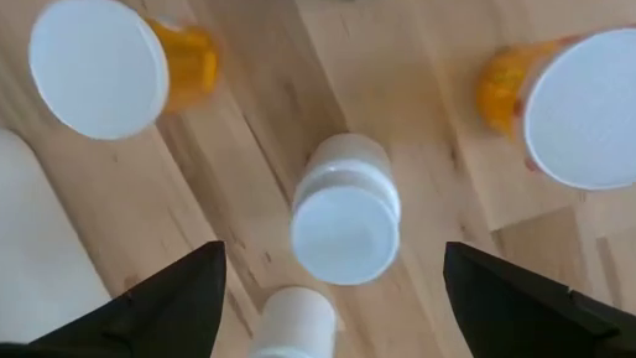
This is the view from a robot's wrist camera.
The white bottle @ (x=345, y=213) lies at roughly 5.0 inches from the camera.
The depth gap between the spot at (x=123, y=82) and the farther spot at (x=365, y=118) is 2.4 inches.
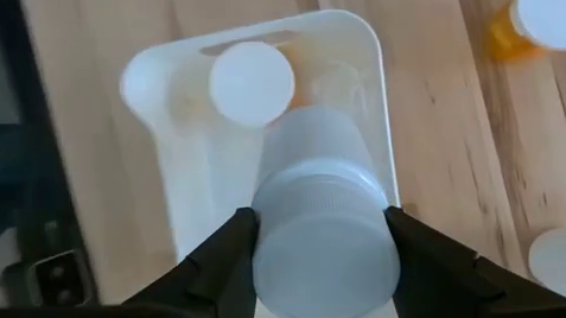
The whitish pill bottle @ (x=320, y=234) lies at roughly 3.5 inches from the camera.
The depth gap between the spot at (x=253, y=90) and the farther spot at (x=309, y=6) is 2.5 inches.
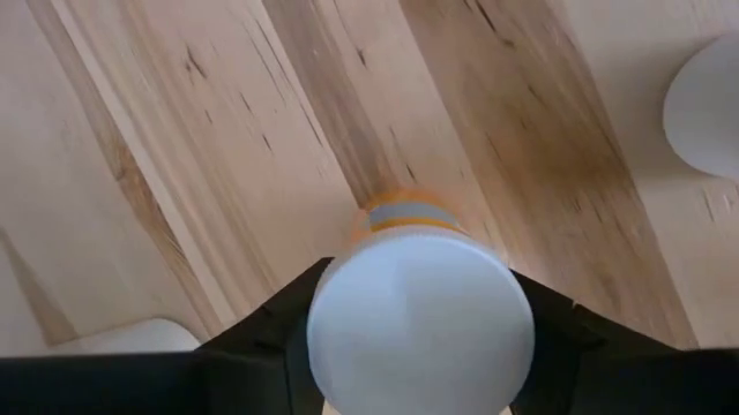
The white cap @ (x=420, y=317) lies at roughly 3.0 inches from the camera.
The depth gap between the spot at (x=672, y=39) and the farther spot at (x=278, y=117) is 1.5 inches.
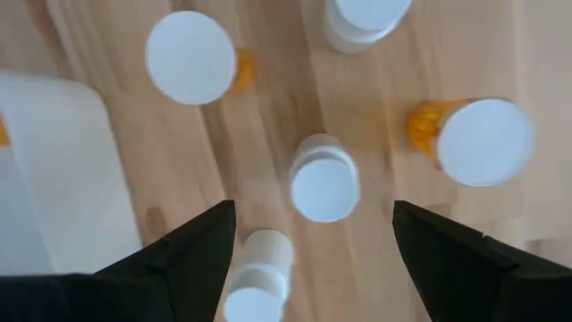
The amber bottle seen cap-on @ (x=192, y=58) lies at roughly 5.7 inches from the camera.
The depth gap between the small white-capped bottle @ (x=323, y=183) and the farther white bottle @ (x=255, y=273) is 1.2 inches.
